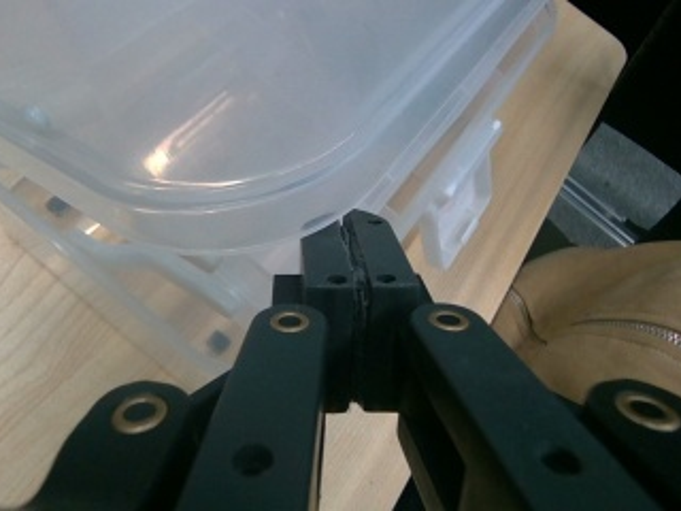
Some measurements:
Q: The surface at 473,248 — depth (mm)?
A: 336 millimetres
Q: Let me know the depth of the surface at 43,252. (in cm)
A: 23.4 centimetres
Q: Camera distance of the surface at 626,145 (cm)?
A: 145.2 centimetres
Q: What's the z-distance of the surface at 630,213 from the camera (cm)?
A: 134.5 centimetres
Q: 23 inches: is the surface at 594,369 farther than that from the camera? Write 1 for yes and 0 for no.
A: 0
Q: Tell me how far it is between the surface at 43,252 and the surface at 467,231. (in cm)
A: 23.3 centimetres
